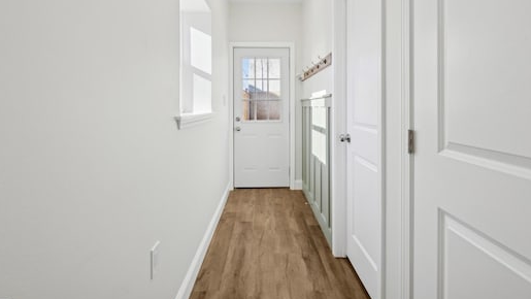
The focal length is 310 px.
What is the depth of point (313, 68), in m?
3.055
